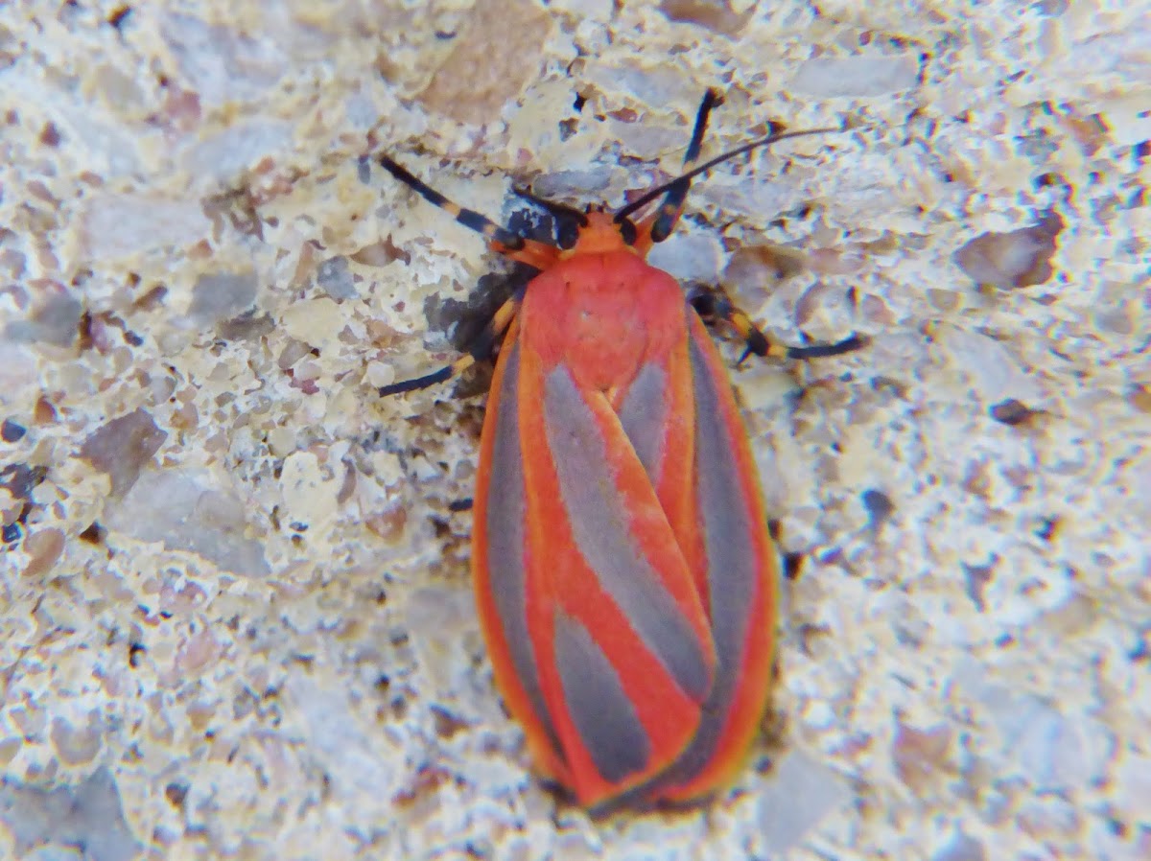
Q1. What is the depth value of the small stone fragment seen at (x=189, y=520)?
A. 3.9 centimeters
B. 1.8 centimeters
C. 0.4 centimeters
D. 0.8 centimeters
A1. B. 1.8 centimeters

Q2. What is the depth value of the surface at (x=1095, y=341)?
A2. 1.7 centimeters

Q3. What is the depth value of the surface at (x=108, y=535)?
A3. 1.7 centimeters

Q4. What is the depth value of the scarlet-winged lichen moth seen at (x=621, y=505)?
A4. 1.8 centimeters

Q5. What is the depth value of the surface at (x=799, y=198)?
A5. 1.8 centimeters

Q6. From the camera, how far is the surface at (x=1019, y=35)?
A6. 1.6 centimeters

